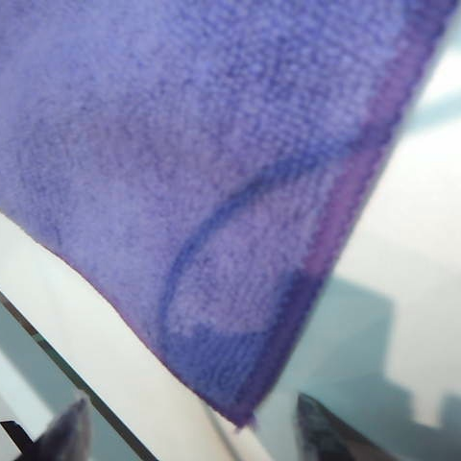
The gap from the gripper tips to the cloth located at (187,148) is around 5.5 cm.
